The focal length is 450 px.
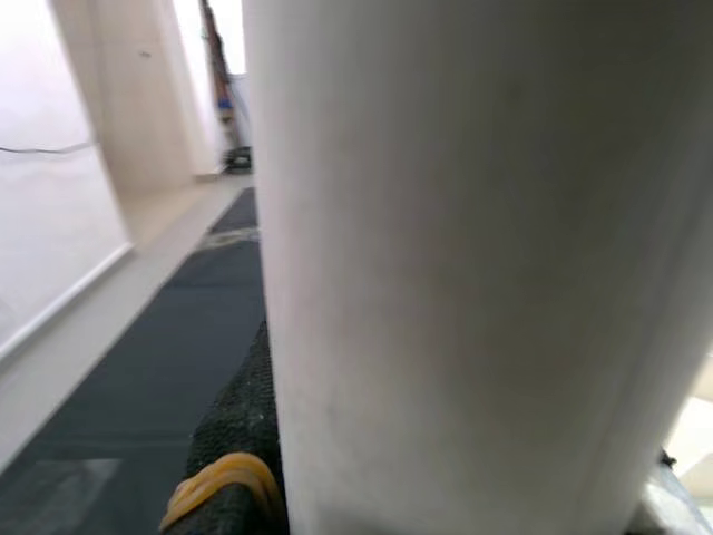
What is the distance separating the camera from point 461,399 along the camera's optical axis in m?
0.054

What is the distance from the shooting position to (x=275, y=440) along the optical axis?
69 millimetres

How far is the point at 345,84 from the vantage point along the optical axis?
0.150 ft

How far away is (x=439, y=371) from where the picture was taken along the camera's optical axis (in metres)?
0.053

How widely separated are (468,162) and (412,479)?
0.142 feet

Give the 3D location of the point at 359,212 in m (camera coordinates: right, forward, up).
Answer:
(0.000, 0.050, 0.006)

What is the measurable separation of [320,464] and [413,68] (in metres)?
0.054

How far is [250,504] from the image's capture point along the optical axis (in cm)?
6.2

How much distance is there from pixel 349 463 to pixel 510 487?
0.022m

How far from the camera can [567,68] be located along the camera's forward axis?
40 millimetres

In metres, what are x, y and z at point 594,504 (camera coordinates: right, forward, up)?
(0.033, 0.062, -0.033)

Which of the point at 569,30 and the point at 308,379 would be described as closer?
the point at 569,30

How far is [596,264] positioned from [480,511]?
0.038 metres

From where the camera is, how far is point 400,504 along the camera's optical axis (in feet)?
0.209

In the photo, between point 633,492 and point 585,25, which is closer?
point 585,25

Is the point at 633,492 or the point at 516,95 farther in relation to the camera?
the point at 633,492

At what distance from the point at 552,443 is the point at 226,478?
0.044 metres

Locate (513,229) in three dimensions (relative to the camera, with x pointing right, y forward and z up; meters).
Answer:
(0.016, 0.045, 0.003)

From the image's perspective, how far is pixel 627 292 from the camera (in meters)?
0.048

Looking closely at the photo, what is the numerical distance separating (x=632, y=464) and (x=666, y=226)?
0.112ft

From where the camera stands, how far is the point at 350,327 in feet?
0.178
